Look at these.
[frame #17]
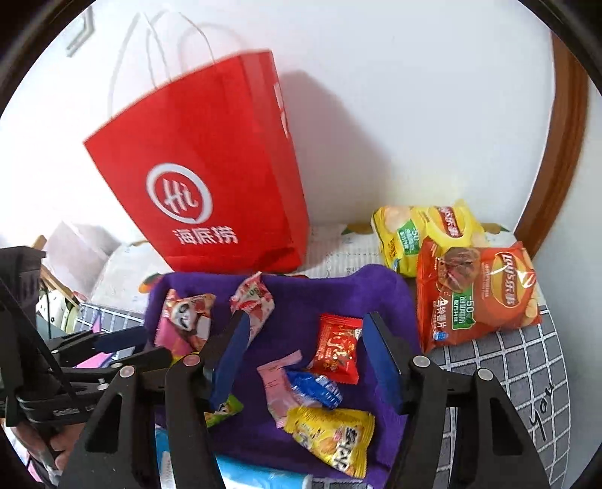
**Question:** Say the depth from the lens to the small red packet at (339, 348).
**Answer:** 22.0 cm

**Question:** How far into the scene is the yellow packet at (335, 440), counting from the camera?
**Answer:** 13.9 cm

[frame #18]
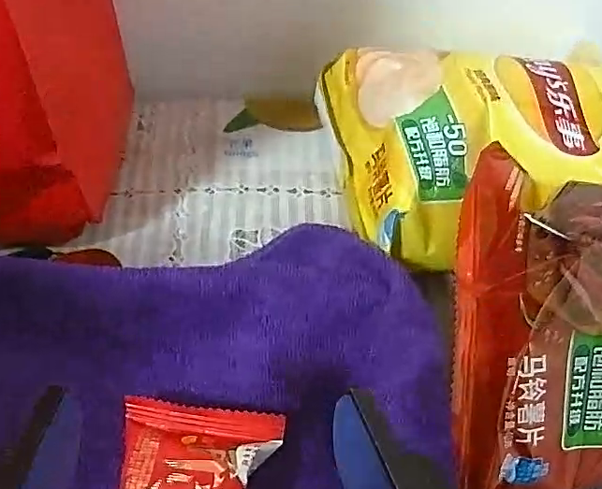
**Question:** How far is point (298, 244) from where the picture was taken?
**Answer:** 21.7 cm

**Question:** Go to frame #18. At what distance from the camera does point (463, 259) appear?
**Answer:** 19.9 cm

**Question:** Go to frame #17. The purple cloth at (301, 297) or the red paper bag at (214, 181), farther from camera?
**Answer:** the purple cloth

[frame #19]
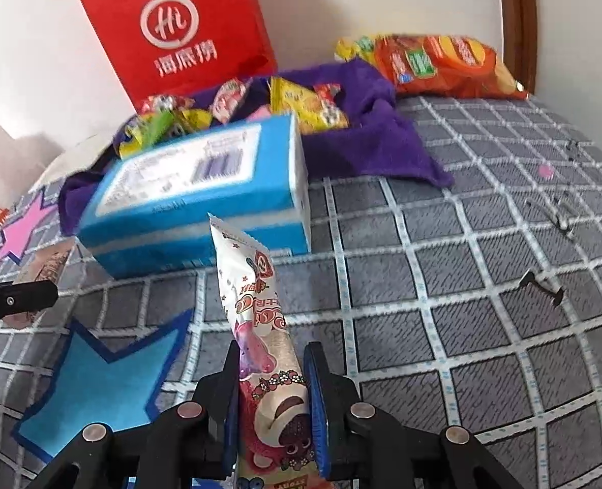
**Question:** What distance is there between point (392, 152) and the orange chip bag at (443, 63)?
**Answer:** 20.9 cm

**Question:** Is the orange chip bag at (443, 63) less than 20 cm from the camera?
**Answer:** no

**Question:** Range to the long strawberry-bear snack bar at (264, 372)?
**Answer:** 9.3 cm

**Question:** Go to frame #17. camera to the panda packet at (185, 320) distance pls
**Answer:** 23.2 cm

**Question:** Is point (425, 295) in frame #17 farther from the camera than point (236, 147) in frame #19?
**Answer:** yes

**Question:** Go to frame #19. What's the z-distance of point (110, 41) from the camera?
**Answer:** 32.3 cm

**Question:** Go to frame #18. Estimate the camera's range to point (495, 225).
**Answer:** 19.2 cm

